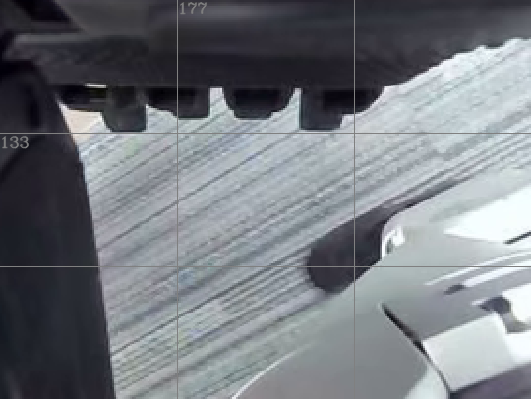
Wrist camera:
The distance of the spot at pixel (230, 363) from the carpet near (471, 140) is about 34.0 cm.
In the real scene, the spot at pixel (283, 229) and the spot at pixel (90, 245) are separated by 53.7 cm, point to point.
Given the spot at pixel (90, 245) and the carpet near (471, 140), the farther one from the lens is the carpet near (471, 140).
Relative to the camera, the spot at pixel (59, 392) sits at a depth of 6.1 cm.
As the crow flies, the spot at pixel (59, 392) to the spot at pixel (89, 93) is 5.4 cm.
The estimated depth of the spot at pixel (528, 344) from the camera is 7.6 cm.
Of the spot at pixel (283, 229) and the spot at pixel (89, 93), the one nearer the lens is the spot at pixel (89, 93).
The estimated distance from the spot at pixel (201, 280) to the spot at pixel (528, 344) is 55.6 cm.
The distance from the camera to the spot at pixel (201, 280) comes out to 61.7 cm.
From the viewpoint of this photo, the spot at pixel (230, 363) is 60.6 cm away.
